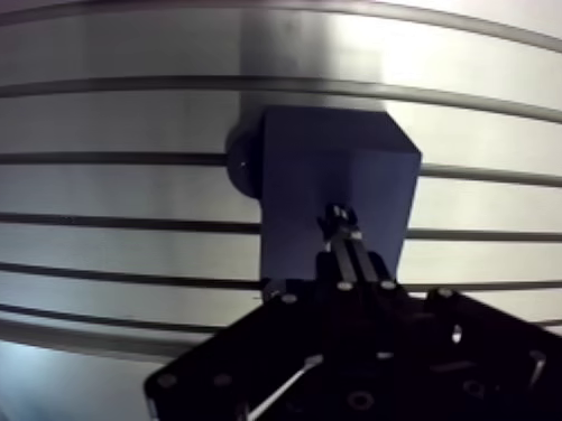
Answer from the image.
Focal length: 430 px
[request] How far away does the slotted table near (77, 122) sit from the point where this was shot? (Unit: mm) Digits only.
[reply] 252
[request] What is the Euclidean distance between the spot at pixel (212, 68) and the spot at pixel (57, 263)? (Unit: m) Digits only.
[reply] 0.198
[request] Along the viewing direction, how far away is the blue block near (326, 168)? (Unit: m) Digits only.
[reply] 0.197
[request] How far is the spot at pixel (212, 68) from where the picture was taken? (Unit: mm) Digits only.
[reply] 240
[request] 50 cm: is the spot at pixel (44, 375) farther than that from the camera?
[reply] No.
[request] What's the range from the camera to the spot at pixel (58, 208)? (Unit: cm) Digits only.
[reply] 28.3
